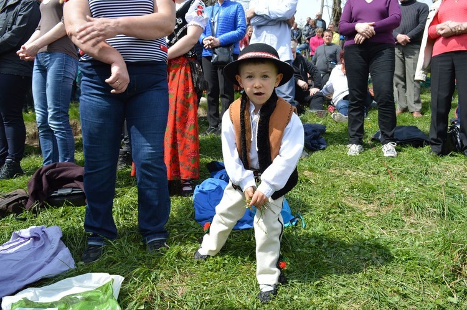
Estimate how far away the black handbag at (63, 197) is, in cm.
349.2
